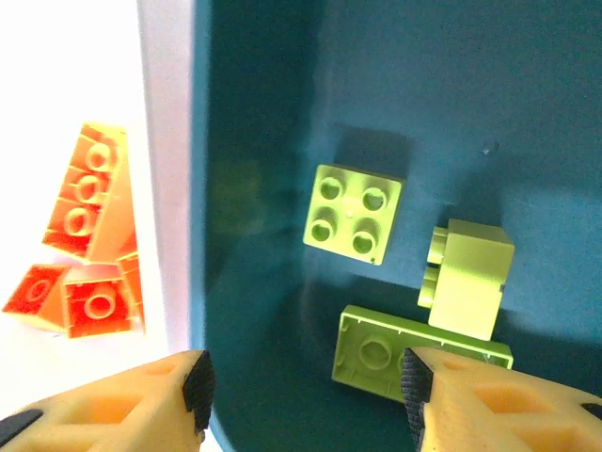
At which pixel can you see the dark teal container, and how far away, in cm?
(273, 113), 12.9 cm

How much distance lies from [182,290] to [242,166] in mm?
44

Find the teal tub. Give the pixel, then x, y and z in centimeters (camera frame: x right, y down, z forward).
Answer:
(245,113), at (-1.8, -3.5, 11.5)

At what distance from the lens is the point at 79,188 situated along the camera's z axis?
17.0 cm

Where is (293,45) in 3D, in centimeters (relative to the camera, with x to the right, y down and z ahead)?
(-0.4, -6.5, 13.3)

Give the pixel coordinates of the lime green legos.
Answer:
(353, 214)

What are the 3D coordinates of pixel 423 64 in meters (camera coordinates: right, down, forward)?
(0.044, -0.060, 0.135)

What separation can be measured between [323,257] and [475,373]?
90 mm

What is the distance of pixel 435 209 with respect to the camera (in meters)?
0.142

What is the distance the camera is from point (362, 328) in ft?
0.488

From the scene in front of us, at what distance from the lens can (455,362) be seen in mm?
80

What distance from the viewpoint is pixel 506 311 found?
5.45 inches

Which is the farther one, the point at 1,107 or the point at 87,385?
the point at 1,107

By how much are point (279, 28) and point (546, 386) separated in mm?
124

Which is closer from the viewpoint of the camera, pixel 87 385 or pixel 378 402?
pixel 87 385

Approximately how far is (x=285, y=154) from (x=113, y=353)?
0.169 metres

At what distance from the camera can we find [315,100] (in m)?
0.148

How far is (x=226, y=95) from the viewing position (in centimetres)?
10.6

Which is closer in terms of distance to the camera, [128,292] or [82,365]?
[128,292]

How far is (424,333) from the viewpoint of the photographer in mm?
138
